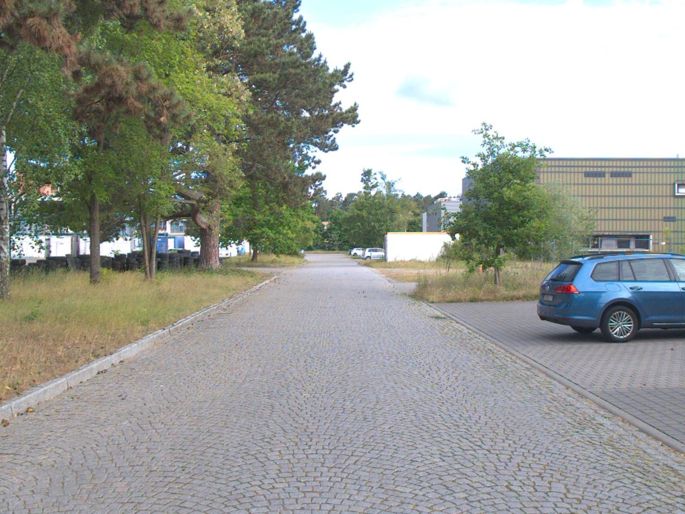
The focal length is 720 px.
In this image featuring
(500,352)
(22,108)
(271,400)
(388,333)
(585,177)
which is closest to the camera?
(271,400)

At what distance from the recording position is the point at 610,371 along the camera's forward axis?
388 inches

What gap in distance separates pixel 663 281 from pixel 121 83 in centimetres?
958

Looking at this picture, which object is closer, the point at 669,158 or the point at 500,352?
the point at 500,352

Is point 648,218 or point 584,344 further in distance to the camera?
point 648,218

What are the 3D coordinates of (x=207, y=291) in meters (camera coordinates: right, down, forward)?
(-4.17, 1.02, 22.21)

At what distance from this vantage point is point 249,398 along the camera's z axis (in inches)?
298

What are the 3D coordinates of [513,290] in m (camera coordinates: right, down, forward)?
(5.41, 1.02, 22.85)

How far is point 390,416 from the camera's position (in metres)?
6.74

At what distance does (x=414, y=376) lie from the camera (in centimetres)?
896

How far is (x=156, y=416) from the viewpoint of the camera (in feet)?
22.3

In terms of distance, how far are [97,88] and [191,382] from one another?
16.0 feet

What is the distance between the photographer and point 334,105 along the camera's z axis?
31.8 metres

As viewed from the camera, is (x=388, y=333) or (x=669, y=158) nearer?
(x=388, y=333)

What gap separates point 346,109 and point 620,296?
85.1 ft

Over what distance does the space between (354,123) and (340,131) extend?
3.75m

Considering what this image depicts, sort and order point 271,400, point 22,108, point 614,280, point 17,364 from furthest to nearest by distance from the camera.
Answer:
point 22,108 > point 614,280 > point 17,364 > point 271,400

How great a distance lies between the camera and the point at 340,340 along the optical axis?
1236 centimetres

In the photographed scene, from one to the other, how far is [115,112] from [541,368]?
7638 mm

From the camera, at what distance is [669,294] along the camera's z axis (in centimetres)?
1273

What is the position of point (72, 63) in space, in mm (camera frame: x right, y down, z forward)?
(-3758, -2574, 9928)

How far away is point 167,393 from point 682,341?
8.99m

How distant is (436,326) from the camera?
15.0 meters
